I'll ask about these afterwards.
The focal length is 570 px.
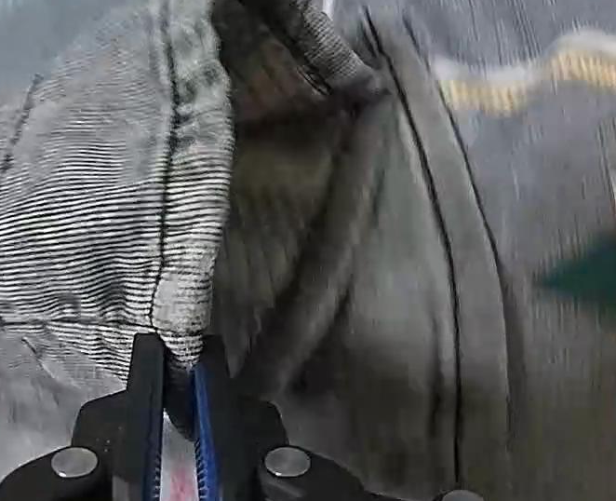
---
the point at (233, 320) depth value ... 164 mm
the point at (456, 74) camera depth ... 194 mm
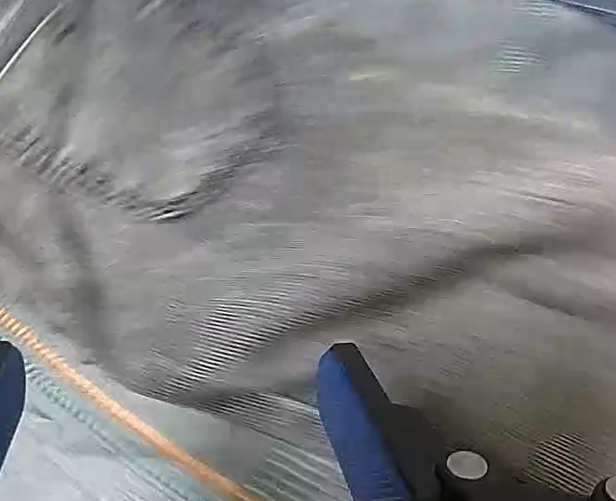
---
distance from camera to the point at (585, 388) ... 162 mm
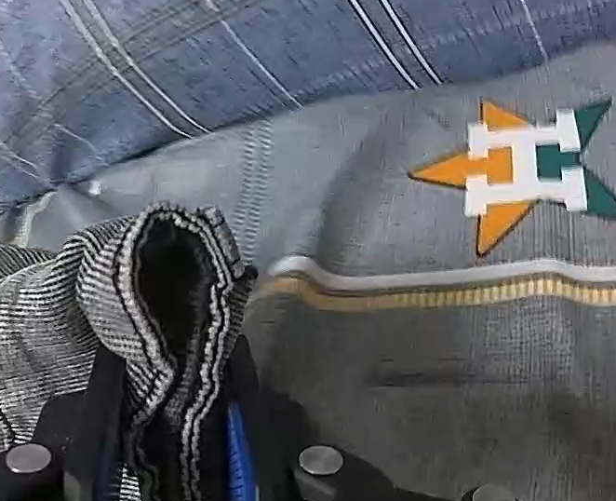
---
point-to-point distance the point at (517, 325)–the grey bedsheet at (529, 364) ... 17 mm
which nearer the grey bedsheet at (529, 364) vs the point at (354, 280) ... the grey bedsheet at (529, 364)
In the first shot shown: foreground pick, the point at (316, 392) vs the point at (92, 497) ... the point at (92, 497)
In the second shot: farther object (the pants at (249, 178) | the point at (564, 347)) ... the pants at (249, 178)
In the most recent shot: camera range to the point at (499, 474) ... 171 mm
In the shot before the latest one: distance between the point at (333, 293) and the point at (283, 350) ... 26 mm
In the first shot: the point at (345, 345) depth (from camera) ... 167 mm
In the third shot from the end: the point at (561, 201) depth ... 164 mm
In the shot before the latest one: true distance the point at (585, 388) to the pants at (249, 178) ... 148 mm
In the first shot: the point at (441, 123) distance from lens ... 185 mm
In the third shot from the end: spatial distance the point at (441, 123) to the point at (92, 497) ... 156 mm
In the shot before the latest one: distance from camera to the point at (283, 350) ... 195 mm
